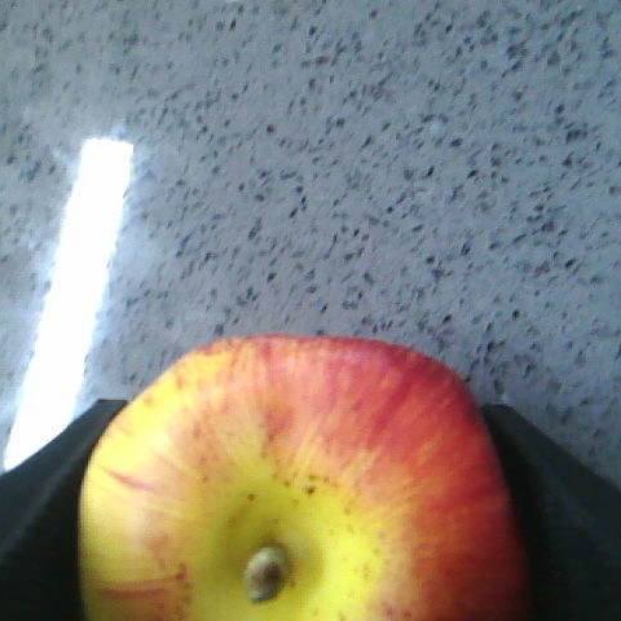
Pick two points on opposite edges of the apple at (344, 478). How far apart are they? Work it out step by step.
True size ~ 6.2 cm
Edges: (86, 478), (502, 478)
Apparent size = 502 - 86 = 416 px
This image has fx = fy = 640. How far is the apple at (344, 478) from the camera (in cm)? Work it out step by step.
Depth = focal length * true size / apparent size = 640 * 6.2 / 416 = 9.5 cm
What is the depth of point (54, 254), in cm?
16.7
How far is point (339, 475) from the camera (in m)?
0.09
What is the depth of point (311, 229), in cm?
16.0
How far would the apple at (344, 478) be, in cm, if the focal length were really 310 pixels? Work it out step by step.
Depth = focal length * true size / apparent size = 310 * 6.2 / 416 = 4.6 cm
